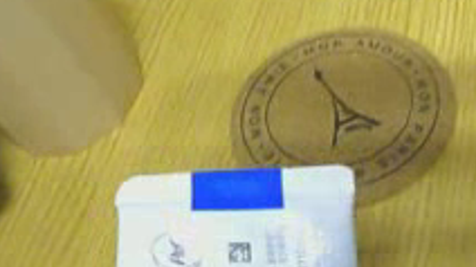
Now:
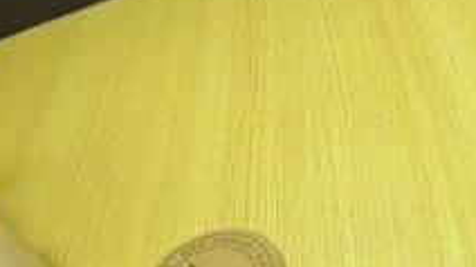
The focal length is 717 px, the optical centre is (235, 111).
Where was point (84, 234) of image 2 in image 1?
out of view
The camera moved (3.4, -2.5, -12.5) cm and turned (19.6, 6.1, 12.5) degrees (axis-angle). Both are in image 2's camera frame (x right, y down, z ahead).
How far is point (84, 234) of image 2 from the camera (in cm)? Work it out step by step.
Same point in image 1: out of view, so can't triangulate
Estimated depth ~ 48.6 cm
